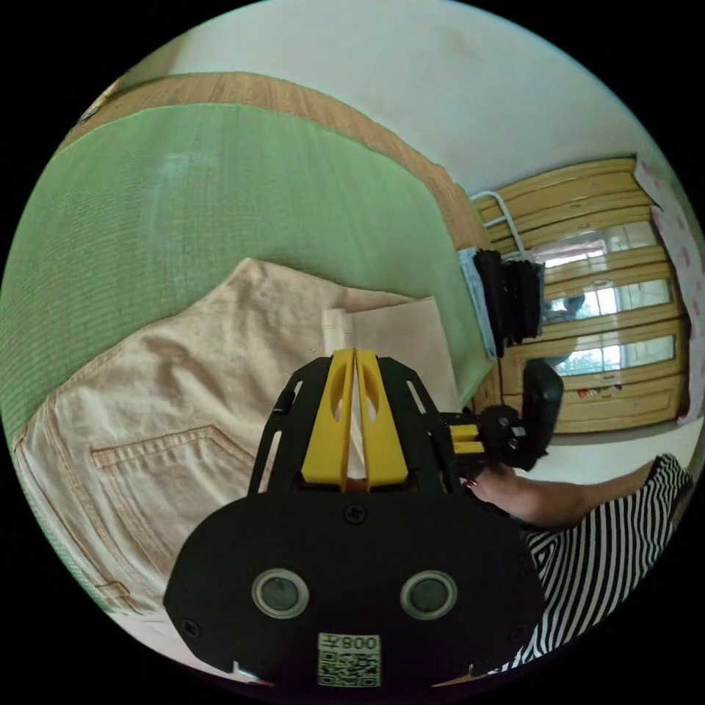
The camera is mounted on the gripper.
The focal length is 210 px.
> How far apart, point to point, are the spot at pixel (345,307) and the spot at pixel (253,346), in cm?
16.6 cm
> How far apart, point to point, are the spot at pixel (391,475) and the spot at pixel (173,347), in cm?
25.9 cm
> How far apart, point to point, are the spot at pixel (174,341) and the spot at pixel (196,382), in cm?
5.6 cm
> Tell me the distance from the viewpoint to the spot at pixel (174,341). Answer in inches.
7.2 in
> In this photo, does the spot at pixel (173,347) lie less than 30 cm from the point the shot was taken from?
Yes
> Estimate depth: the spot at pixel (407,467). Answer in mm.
65 mm
